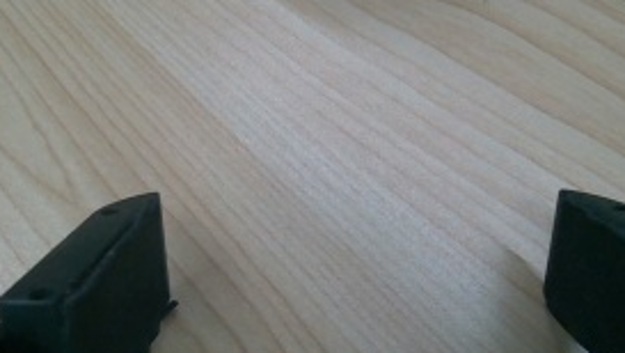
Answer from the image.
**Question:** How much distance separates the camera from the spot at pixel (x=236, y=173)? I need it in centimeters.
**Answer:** 11.6 cm

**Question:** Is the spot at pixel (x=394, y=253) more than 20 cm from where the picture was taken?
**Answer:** No

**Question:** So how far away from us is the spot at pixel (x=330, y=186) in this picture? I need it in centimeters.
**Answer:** 11.4 cm

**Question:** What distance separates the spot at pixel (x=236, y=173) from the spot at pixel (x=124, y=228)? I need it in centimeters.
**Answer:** 4.3 cm

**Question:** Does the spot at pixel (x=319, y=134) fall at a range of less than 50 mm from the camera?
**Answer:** No

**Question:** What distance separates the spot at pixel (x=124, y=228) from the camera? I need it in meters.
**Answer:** 0.076 m

